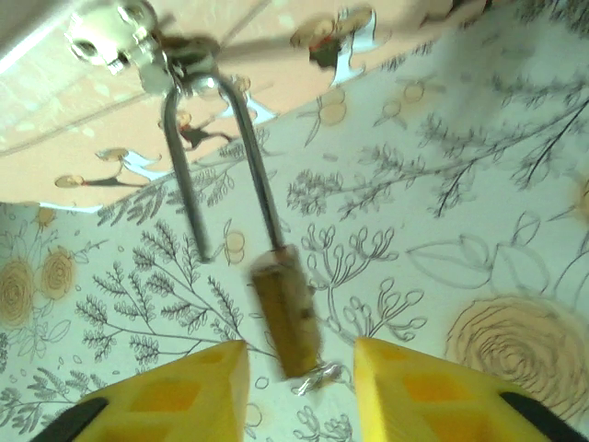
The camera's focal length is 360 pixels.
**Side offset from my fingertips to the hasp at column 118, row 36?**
43 millimetres to the left or so.

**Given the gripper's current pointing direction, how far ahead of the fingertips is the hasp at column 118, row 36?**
About 26 millimetres along the axis.

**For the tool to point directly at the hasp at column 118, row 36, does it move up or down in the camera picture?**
Shift up.

